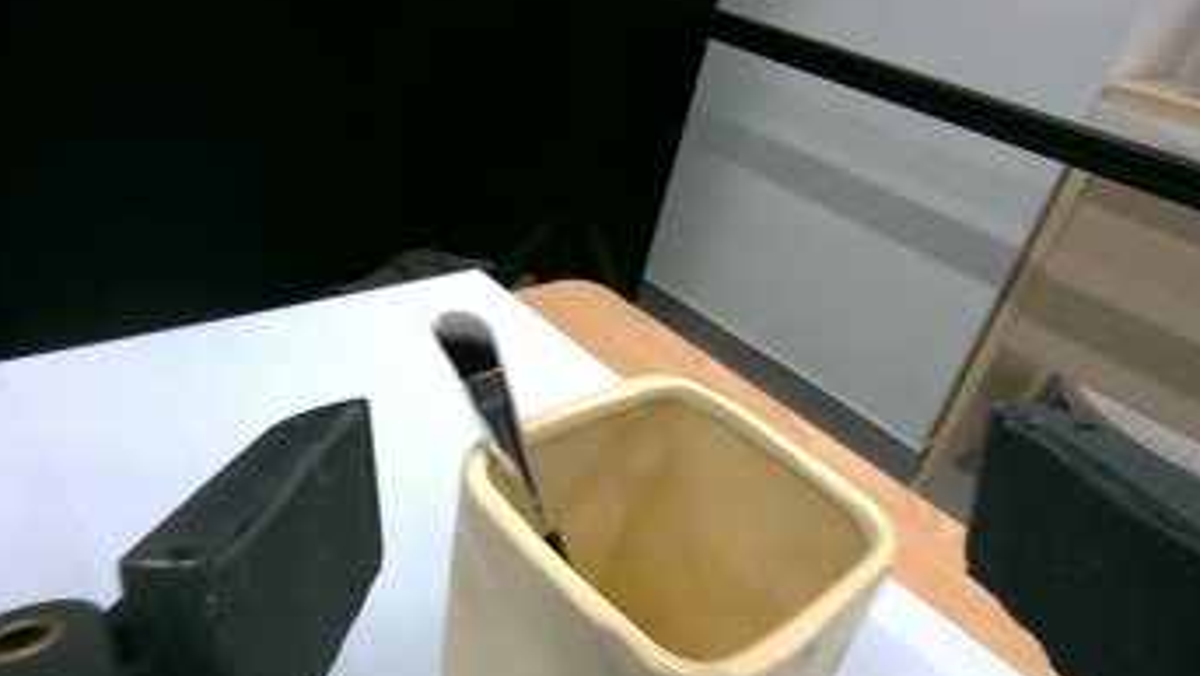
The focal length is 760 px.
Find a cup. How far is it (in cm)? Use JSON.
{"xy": [641, 660], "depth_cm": 13.5}
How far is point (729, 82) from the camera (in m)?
1.492
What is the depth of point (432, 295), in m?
0.448
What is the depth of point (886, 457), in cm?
142.3
